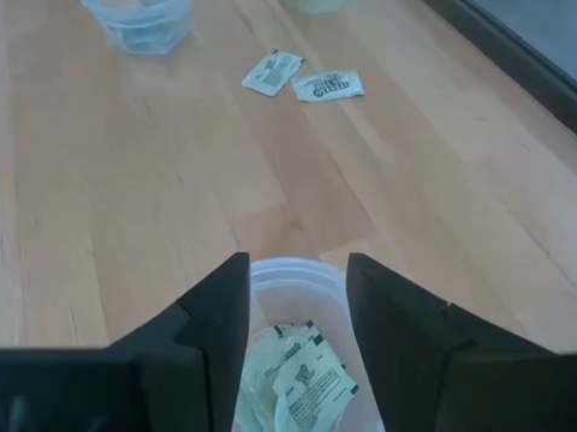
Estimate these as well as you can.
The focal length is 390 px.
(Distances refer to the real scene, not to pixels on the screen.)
Compute the norm of the vector from the spot at pixel (132, 173) to the spot at pixel (30, 139).
=> Roughly 0.099 metres.
Quick one: depth of the spot at pixel (132, 173)?
=> About 0.291 metres from the camera.
Which is closer to where the photo was taken from, the spot at pixel (30, 139) or the spot at pixel (260, 391)?
=> Should be the spot at pixel (260, 391).
Find the distance between the spot at pixel (507, 160) and the camera.
=> I'd estimate 0.314 metres.
Could you estimate how far the spot at pixel (410, 234) is from the camera?
=> Maybe 0.274 metres.
Looking at this photo, what's the depth of the spot at pixel (245, 214)?
=> Maybe 0.276 metres.
